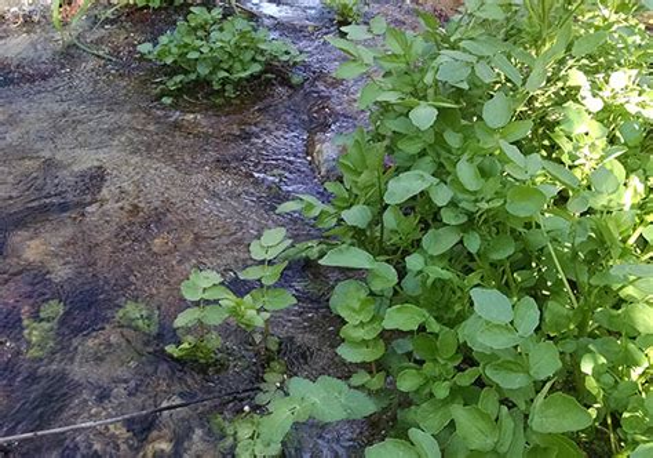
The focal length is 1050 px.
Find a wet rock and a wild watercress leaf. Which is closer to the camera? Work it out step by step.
Wet rock: pixel (324, 155), depth: about 141.8 cm
Wild watercress leaf: pixel (558, 414), depth: about 88.2 cm
Compare the depths: 88.2 < 141.8
Closer: wild watercress leaf
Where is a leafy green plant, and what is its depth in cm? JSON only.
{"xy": [218, 53], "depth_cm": 160.0}
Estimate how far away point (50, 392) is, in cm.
106.0
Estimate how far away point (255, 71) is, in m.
1.603
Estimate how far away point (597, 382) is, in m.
0.937
